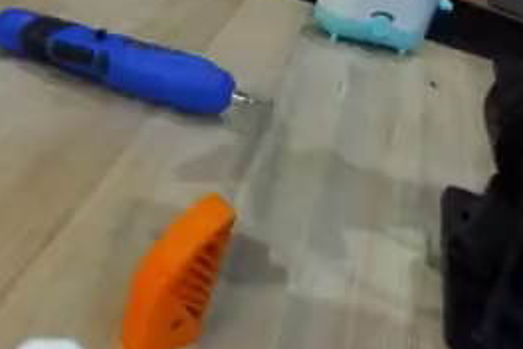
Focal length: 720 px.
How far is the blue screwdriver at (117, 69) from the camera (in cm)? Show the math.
Real size ≈ 4.1 cm
Opposite edges: (112, 87), (127, 38)
Size in pixels = √((127 - 112)² + (87 - 38)²) = 51 px
Depth = focal length × real size / size in pixels = 720 × 4.1 / 51 = 57.9 cm
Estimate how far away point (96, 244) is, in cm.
43.8
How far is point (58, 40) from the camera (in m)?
0.582
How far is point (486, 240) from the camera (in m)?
0.463
